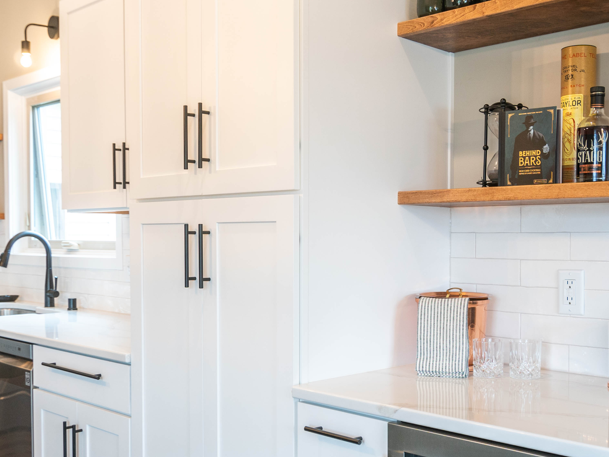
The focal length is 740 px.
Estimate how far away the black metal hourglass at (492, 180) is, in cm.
209.4
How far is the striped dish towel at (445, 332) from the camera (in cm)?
198.0
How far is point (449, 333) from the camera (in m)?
2.055
